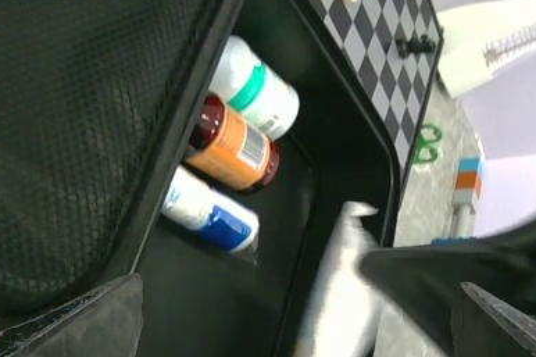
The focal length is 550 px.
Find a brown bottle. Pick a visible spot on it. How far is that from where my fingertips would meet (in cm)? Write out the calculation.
Where the fingertips would meet: at (295, 293), depth ≈ 14.9 cm
Brown bottle: at (231, 149), depth ≈ 32.8 cm
Ahead = object depth - fingertip depth = 32.8 - 14.9 = 17.9 cm
Right of the fingertips ≈ -4.6 cm
Down from the fingertips ≈ -6.5 cm
Total distance = sqrt(ahead^2 + right^2 + down^2) = sqrt(17.9^2 + (-4.6)^2 + (-6.5)^2) = 19.6 cm
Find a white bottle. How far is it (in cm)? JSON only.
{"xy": [246, 85], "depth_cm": 34.4}
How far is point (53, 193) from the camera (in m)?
0.192
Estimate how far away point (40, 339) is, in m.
0.098
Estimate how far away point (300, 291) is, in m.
0.446
